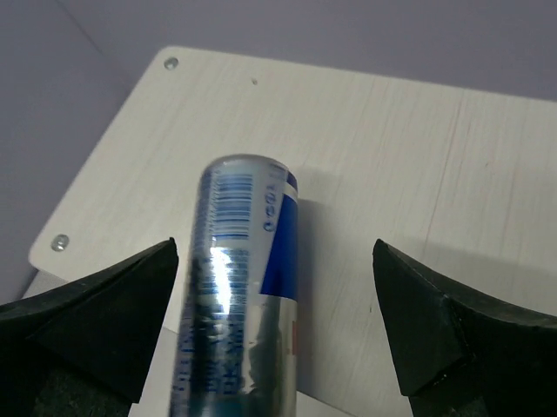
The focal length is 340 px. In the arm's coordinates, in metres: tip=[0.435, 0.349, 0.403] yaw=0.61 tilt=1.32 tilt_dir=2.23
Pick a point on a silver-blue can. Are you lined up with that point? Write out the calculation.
Silver-blue can: pixel (248, 287)
Spot straight below the gripper: (273, 249)
Offset right in the picture: about -0.006 m
Offset up in the picture: about -0.020 m
Picture right, in the arm's axes = (cos(yaw), sin(yaw)) = (cos(0.61), sin(0.61)) = (0.820, 0.573)
Picture up, in the arm's axes = (-sin(yaw), cos(yaw)) = (-0.573, 0.820)
Move = offset right * picture right + offset up * picture up = -0.006 * (0.820, 0.573) + (-0.020) * (-0.573, 0.820) = (0.007, -0.020) m
Target = tip + move = (0.435, 0.349) + (0.007, -0.020) = (0.442, 0.329) m
Length of the move = sqrt(0.007^2 + (-0.020)^2) = 0.021 m
Lined up (within 0.02 m)? 0.021 >= 0.02, so no
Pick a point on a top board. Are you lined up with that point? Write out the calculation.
Top board: pixel (392, 148)
Spot straight below the gripper: (273, 249)
Offset right in the picture: about 0.061 m
Offset up in the picture: about 0.073 m
Picture right, in the arm's axes = (cos(yaw), sin(yaw)) = (cos(0.61), sin(0.61)) = (0.820, 0.573)
Picture up, in the arm's axes = (-sin(yaw), cos(yaw)) = (-0.573, 0.820)
Move = offset right * picture right + offset up * picture up = 0.061 * (0.820, 0.573) + 0.073 * (-0.573, 0.820) = (0.008, 0.095) m
Target = tip + move = (0.435, 0.349) + (0.008, 0.095) = (0.443, 0.444) m
Length of the move = sqrt(0.008^2 + 0.095^2) = 0.095 m
Lined up (within 0.02 m)? 0.095 >= 0.02, so no
